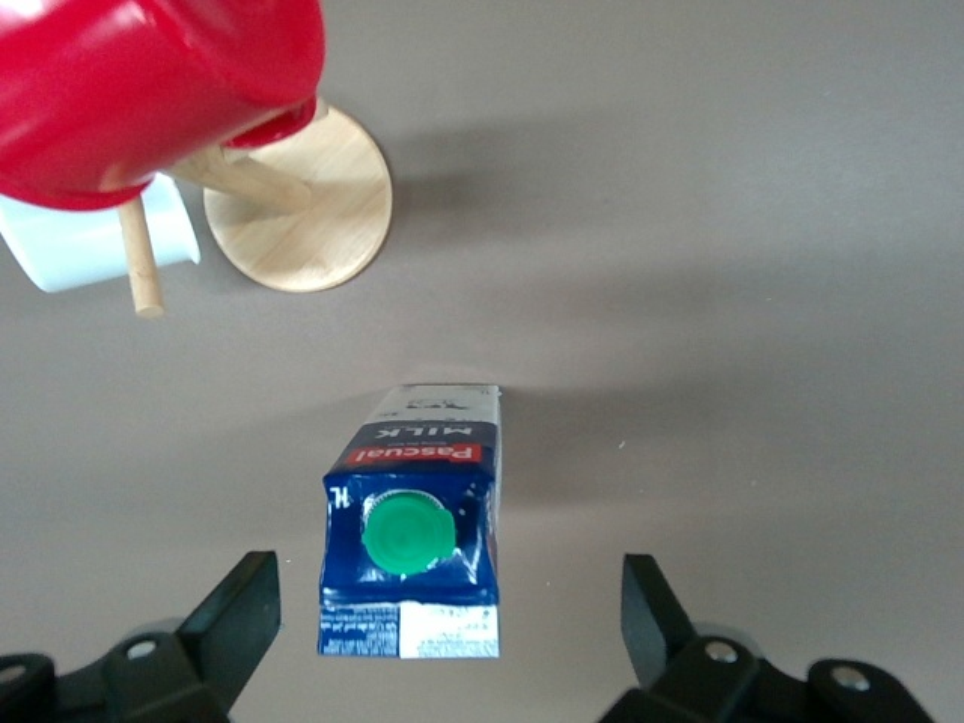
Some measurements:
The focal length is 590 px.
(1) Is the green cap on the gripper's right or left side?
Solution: Left
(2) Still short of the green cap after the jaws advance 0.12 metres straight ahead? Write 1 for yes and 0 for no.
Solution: 0
